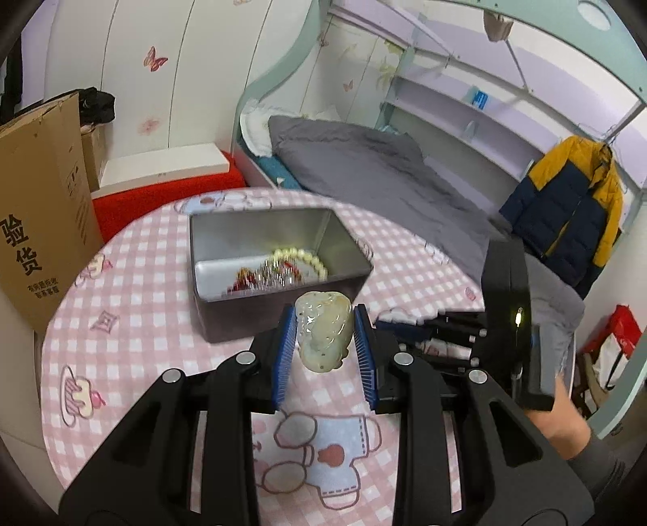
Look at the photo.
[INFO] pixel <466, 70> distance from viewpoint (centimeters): 116.6
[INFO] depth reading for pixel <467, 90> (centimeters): 119.1
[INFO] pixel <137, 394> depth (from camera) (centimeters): 12.3
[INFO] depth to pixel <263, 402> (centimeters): 6.4
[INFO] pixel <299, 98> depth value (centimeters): 131.4
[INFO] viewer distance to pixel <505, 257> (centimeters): 11.6
